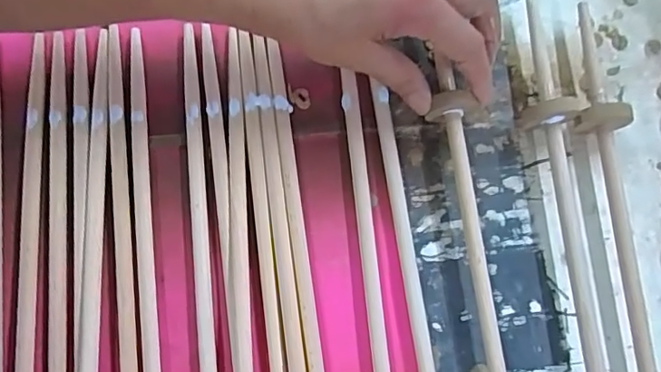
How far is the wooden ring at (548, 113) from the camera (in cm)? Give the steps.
Endpoints: (517, 120), (587, 104)
Physical size ≈ 4.8 cm
Apparent size = √((587 - 517)² + (120 - 104)²) = 72 px
Focal length ≈ 530 px
Distance = focal length · physical size / apparent size = 530 · 4.8 / 72 = 35.3 cm
